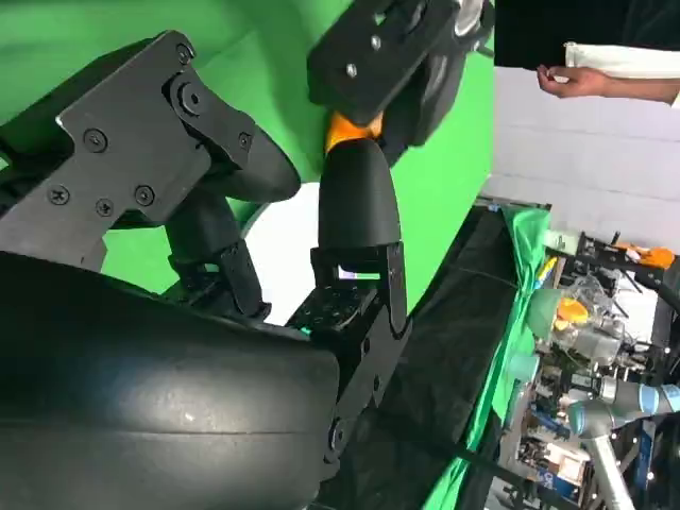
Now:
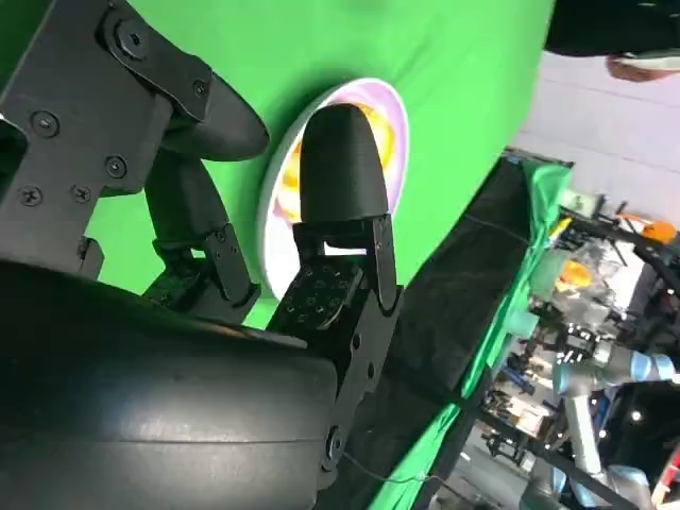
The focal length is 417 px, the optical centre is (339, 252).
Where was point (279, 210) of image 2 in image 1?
hidden
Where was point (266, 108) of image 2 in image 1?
hidden
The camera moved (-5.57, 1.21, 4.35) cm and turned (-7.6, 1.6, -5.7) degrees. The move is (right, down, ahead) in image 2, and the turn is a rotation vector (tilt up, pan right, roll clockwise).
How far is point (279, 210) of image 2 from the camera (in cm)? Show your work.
Same point in image 1: hidden, so can't triangulate
Depth ≈ 29.4 cm
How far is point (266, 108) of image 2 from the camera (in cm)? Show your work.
Same point in image 1: hidden, so can't triangulate
Depth ≈ 25.3 cm
